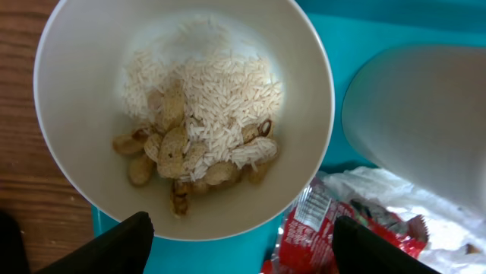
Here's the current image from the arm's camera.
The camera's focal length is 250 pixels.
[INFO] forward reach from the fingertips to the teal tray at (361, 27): 8.2 cm
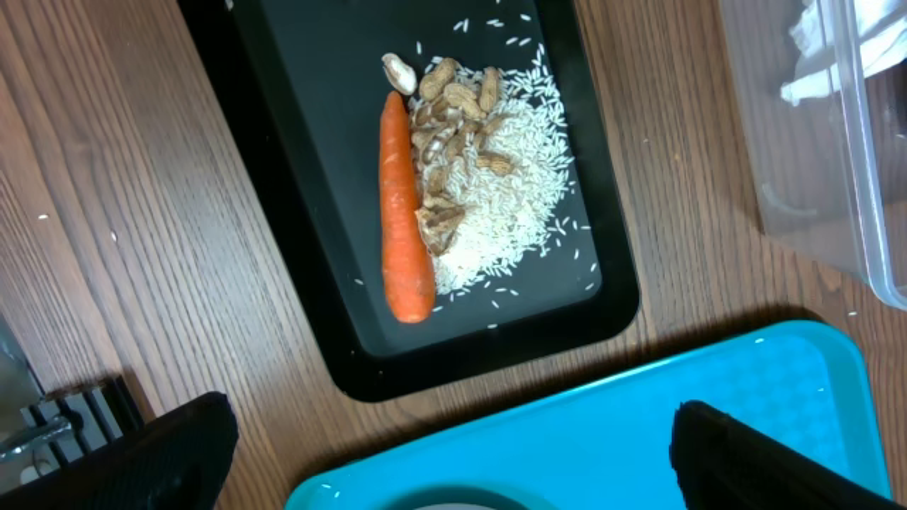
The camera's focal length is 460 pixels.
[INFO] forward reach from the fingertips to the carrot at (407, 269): 16.6 cm
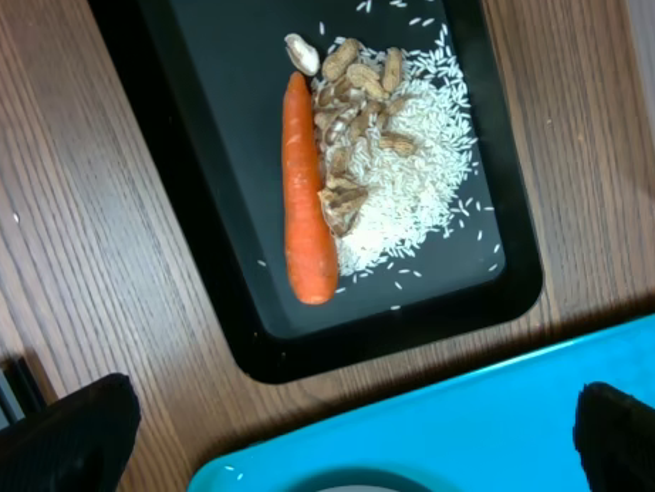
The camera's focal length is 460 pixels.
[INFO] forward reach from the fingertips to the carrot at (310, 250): 16.6 cm
